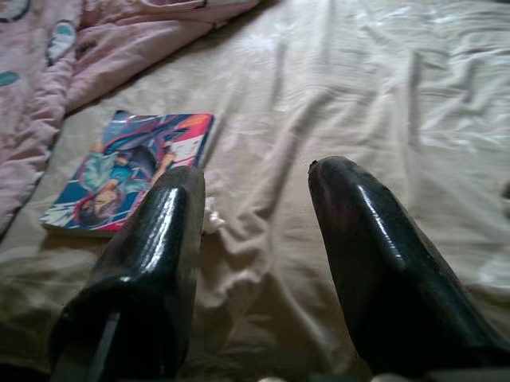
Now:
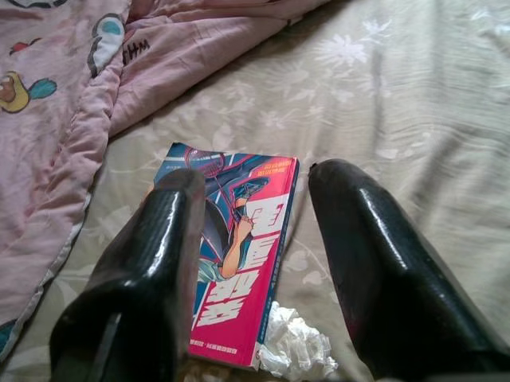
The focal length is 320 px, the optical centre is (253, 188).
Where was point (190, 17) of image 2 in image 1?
[131, 22]
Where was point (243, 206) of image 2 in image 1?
[169, 146]
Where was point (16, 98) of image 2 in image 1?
out of view
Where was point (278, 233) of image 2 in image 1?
[192, 157]
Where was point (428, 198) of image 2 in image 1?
[305, 131]
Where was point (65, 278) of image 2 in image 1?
[31, 206]
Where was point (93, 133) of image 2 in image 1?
[51, 105]
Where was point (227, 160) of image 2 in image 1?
[160, 120]
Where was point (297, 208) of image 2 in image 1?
[210, 144]
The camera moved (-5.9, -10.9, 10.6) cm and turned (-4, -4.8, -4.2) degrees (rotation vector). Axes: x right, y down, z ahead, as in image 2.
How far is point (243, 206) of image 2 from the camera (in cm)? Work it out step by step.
Match in image 1: (169, 146)
Lens distortion: small
Without the rotation = (169, 146) rotated by (4, 4.8, 4.2) degrees = (200, 119)
Parallax in y = 119 - 206 = -87 px
Pixels from centre = 119 - 188 = -69 px
Depth = (focal length * move down - pixels from centre * move ahead) / parallax = (320 * (-10.9) - (-69) * 10.6) / (-87) = (-3488 - (-731.4)) / (-87) = -2756.6 / (-87) = 31.7 cm
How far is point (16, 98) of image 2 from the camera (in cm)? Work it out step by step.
Match in image 1: out of view, so can't triangulate
Depth by eye ≈ 41.6 cm
